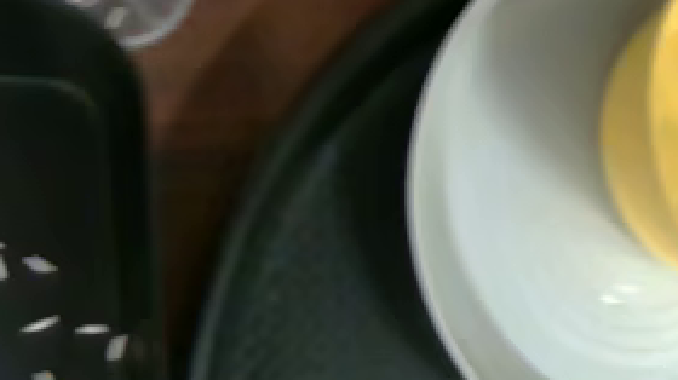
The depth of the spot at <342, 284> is 9.6 inches.
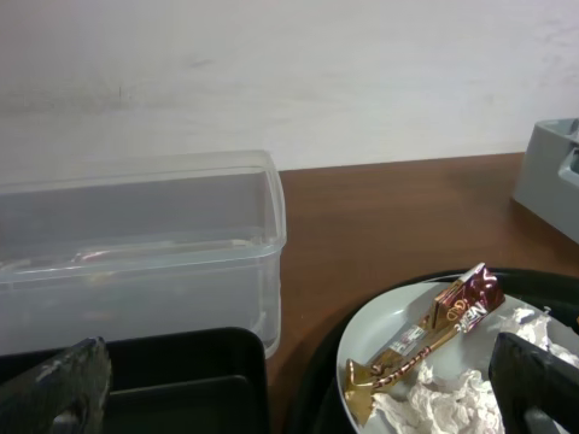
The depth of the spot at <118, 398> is 11.0 inches.
